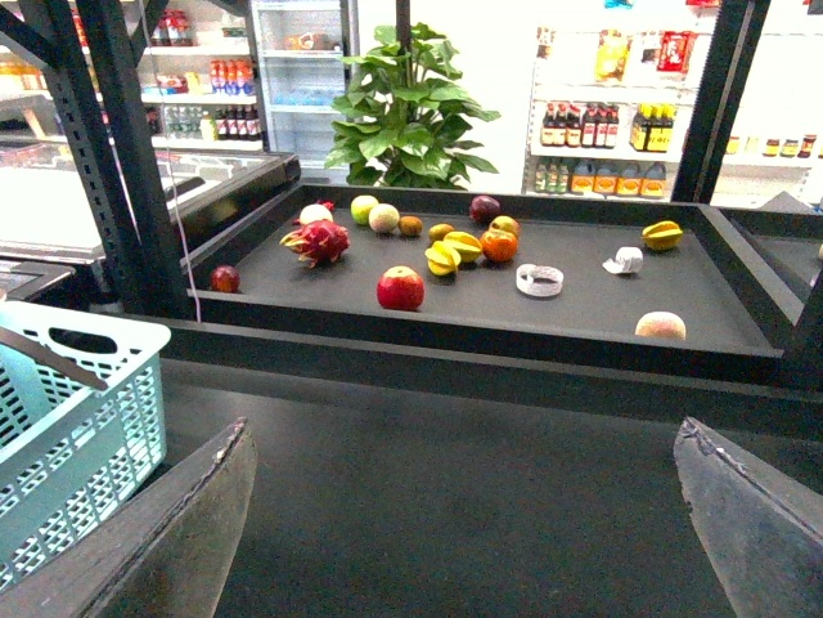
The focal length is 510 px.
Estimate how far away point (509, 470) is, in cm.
67.0
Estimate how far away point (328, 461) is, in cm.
68.6
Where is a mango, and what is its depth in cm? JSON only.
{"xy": [662, 326], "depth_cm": 89.7}
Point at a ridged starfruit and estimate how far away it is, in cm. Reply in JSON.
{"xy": [662, 232], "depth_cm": 129.7}
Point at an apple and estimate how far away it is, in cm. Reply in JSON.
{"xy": [400, 290], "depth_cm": 99.8}
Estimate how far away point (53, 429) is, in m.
0.462
